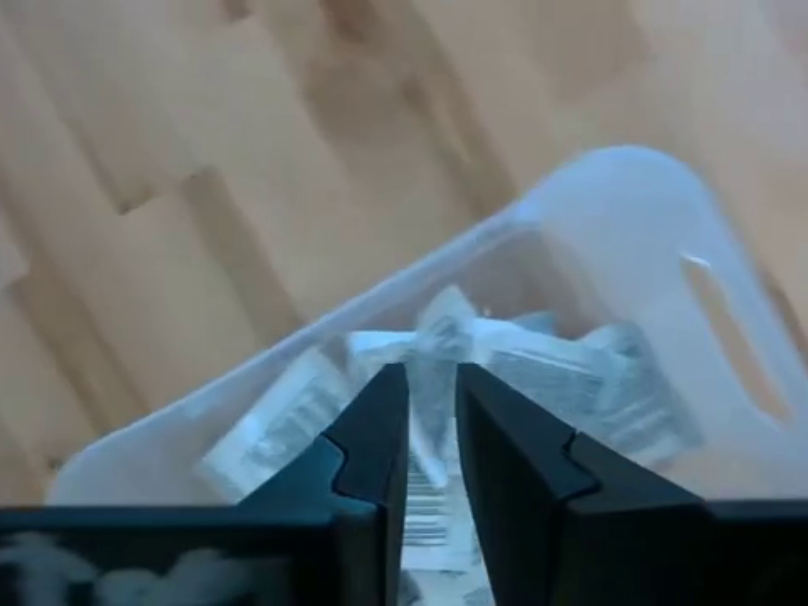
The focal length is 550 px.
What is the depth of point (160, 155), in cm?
22.2
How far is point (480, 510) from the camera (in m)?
0.090
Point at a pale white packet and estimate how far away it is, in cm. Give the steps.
Pixel: (305, 398)
Edges: (217, 493), (336, 366)
Apparent size = √((336 - 217)² + (493 - 366)²) = 174 px
True size ≈ 6.6 cm
Depth = focal length · true size / apparent size = 550 · 6.6 / 174 = 20.9 cm
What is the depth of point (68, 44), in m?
0.221
